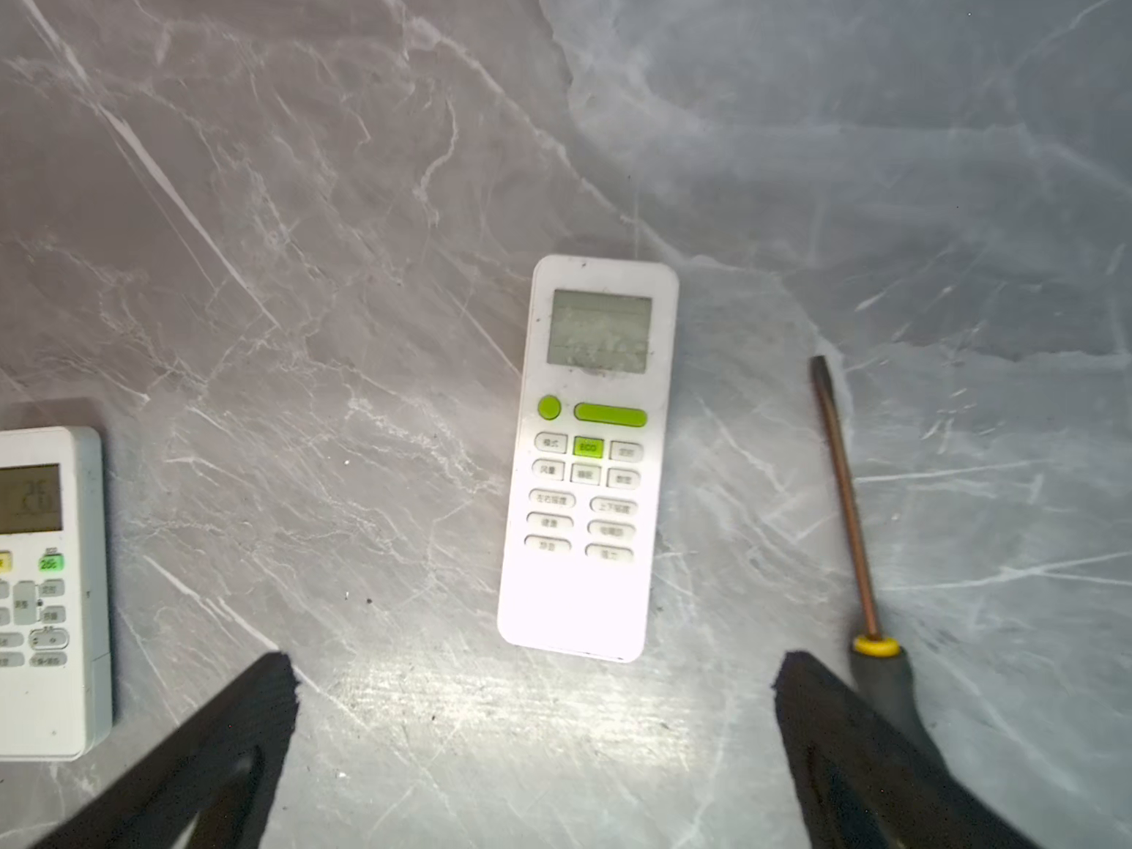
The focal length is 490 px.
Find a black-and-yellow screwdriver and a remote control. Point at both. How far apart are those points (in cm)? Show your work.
Black-and-yellow screwdriver: at (879, 661), depth ≈ 17.1 cm
Remote control: at (586, 472), depth ≈ 18.7 cm
Gap across the image ≈ 11.6 cm
Depth gap = 18.7 - 17.1 = 1.6 cm
Distance = √(gap across the image² + depth gap²) = √(11.6² + 1.6²) = 11.7 cm
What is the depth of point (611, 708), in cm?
19.5
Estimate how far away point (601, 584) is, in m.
0.186
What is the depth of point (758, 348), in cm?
19.5
